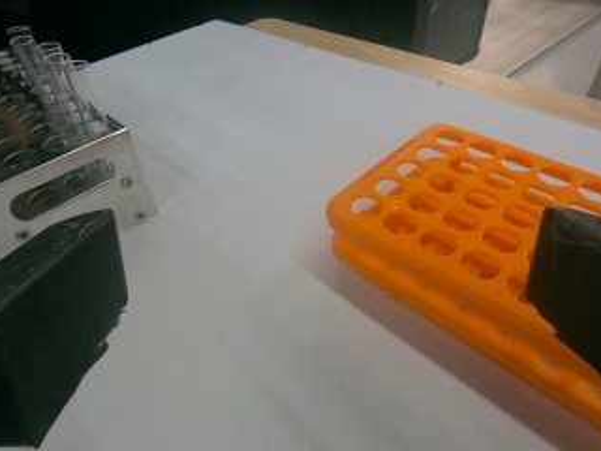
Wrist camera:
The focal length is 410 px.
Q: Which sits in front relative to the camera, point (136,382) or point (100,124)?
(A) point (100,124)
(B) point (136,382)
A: (B) point (136,382)
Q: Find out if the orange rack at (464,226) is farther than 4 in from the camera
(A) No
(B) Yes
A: (B) Yes
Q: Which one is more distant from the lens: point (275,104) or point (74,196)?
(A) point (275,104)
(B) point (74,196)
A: (A) point (275,104)
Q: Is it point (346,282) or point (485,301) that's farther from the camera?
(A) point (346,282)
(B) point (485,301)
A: (A) point (346,282)
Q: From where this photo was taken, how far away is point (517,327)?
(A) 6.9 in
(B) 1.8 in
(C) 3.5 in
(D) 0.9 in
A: (A) 6.9 in
